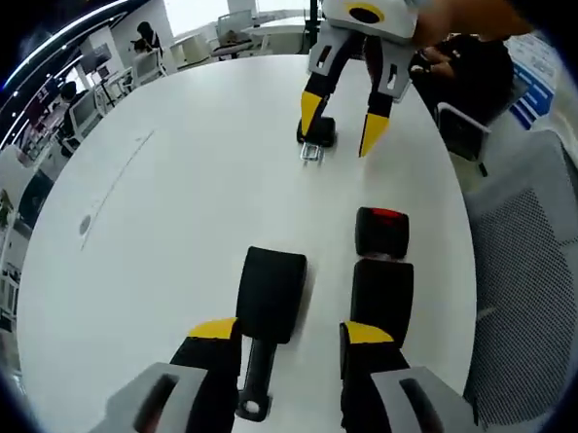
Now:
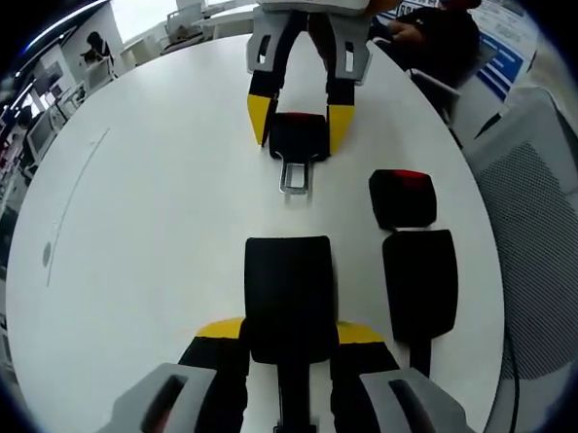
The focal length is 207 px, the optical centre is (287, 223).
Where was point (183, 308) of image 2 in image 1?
[196, 282]
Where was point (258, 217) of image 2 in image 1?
[266, 226]
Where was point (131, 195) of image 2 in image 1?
[172, 188]
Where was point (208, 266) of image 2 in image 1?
[222, 255]
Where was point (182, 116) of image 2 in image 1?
[223, 129]
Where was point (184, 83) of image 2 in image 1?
[229, 95]
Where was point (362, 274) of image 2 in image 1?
[334, 286]
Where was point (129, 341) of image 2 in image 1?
[147, 299]
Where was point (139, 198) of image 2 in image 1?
[178, 193]
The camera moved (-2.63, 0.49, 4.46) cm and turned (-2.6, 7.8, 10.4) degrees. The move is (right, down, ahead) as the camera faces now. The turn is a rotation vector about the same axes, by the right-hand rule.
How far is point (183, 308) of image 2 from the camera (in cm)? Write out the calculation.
Match in image 1: (196, 282)
Lens distortion: too large to triangulate
Estimated depth: about 12.6 cm
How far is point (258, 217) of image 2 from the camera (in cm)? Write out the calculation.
Match in image 1: (266, 226)
Lens distortion: small
With the camera's turn undone = (266, 226) rotated by (2.6, -7.8, -10.4) degrees = (237, 223)
Parallax in x = 237 - 258 = -21 px
Pixels from centre = 237 - 287 = -50 px
Depth = (focal length * move right - pixels from centre * move ahead) / parallax = (207 * (-2.63) - (-50) * 4.46) / (-21) = (-544.41 - (-223)) / (-21) = -321.41 / (-21) = 15.3 cm
